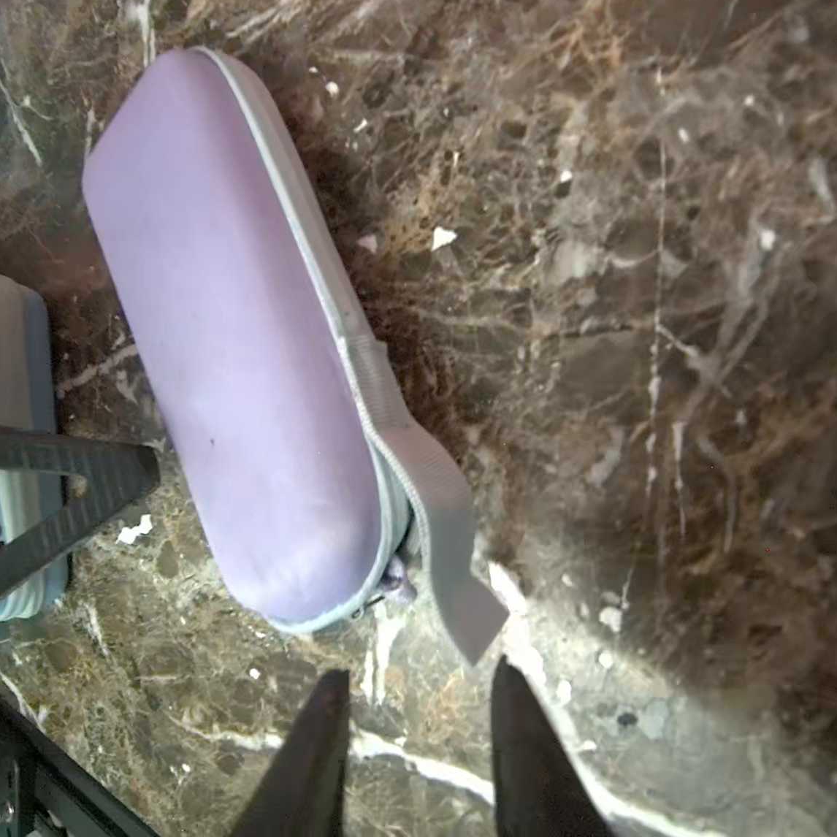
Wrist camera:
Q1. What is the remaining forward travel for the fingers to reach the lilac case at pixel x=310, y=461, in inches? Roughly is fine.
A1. 2 inches

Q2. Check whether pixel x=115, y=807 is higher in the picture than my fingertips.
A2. no

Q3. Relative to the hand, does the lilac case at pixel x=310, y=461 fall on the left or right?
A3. left

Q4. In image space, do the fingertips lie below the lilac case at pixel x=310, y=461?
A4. yes

